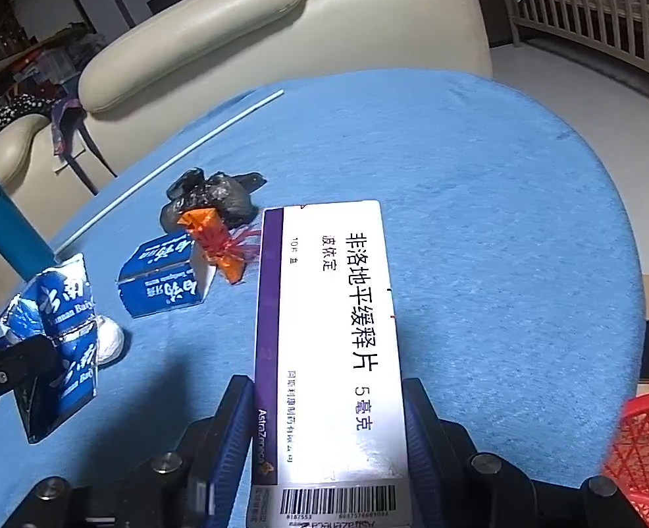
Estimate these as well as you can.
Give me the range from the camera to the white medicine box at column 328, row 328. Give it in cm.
approx. 12.6 centimetres
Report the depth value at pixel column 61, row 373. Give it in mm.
approx. 174 millimetres
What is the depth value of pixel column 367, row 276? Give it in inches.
approx. 5.3 inches
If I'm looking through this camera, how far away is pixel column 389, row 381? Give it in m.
approx. 0.114 metres
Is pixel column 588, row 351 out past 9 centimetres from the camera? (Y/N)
Y
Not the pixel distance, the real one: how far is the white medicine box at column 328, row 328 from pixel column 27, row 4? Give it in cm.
approx. 549.0 centimetres
